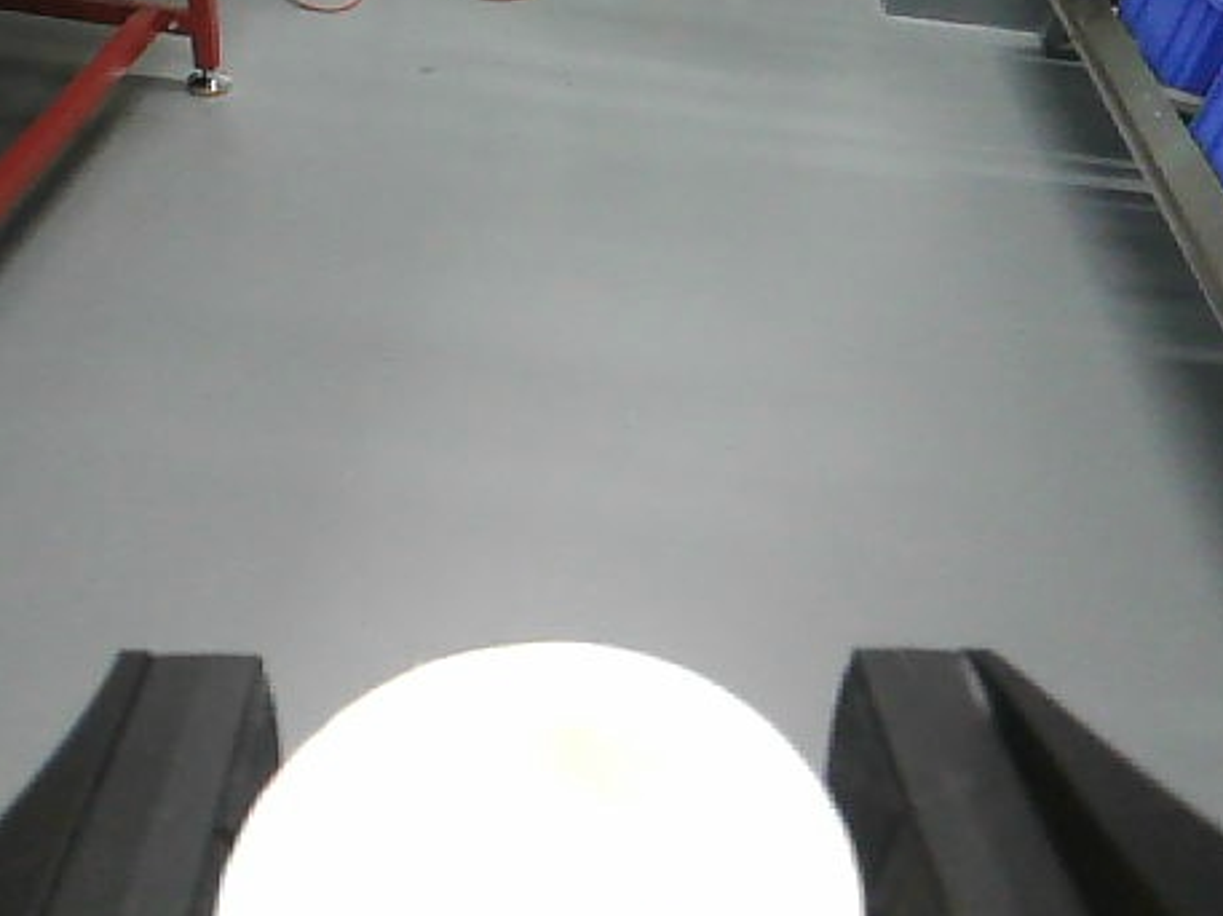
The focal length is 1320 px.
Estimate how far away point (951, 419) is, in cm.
187.5
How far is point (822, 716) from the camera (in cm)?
148.4
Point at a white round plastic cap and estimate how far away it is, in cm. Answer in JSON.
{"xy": [528, 802], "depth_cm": 13.8}
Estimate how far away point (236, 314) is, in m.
1.918
